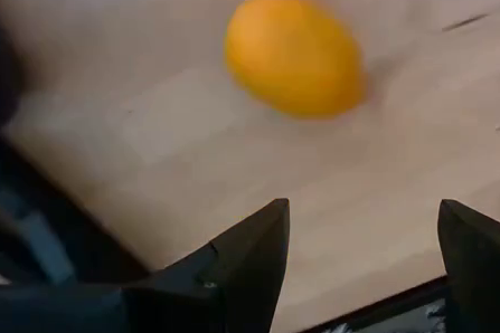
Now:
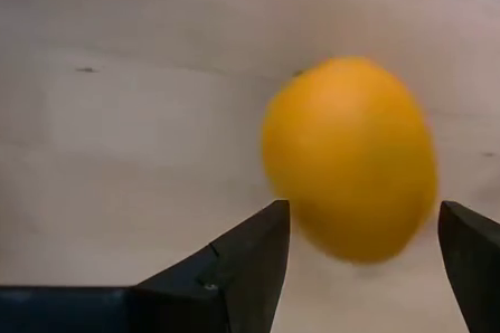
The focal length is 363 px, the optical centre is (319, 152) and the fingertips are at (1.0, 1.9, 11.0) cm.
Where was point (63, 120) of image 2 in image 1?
[142, 146]
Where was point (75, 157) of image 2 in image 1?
[163, 162]
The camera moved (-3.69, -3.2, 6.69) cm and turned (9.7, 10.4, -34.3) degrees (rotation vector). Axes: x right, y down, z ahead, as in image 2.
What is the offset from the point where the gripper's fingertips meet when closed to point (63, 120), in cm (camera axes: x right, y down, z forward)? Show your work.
Same point in image 1: (142, 146)
Lens distortion: small
With the camera's turn undone = (142, 146) rotated by (-9.7, -10.4, 34.3) degrees = (79, 78)
Disparity in y = 78 - 120 = -42 px
Pixels from centre = 78 - 152 = -74 px
Depth = (focal length × move down - pixels from centre × move ahead) / disparity = (363 × (-3.2) - (-74) × 6.69) / (-42) = (-1161.6 - (-495.06)) / (-42) = -666.54 / (-42) = 15.9 cm
Right of the camera ≈ -11.4 cm
Down from the camera ≈ -1.4 cm
Offset = (right, down, depth) - fingertips = (-11.4, -1.4, 15.9) - (1.0, 1.9, 11.0) = (-12.4, -3.3, 4.9) cm
Would closing now pinch that exact spot? no
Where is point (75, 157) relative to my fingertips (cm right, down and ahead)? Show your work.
Same point in image 1: (163, 162)
Lens distortion: small
With the camera's turn undone = (163, 162) rotated by (-9.7, -10.4, 34.3) degrees = (88, 105)
Disparity in y = 105 - 157 = -52 px
Pixels from centre = 105 - 152 = -47 px
Depth = (focal length × move down - pixels from centre × move ahead) / disparity = (363 × (-3.2) - (-47) × 6.69) / (-52) = (-1161.6 - (-314.43)) / (-52) = -847.17 / (-52) = 16.3 cm
Right of the camera = (x - centre x) × depth / focal length = (75 - 319) × 16.3 / 363 = -11.0 cm
Down from the camera = (y - centre y) × depth / focal length = (157 - 152) × 16.3 / 363 = 0.2 cm
Offset = (right, down, depth) - fingertips = (-11.0, 0.2, 16.3) - (1.0, 1.9, 11.0) = (-12.0, -1.7, 5.3) cm
Would closing now pinch that exact spot? no
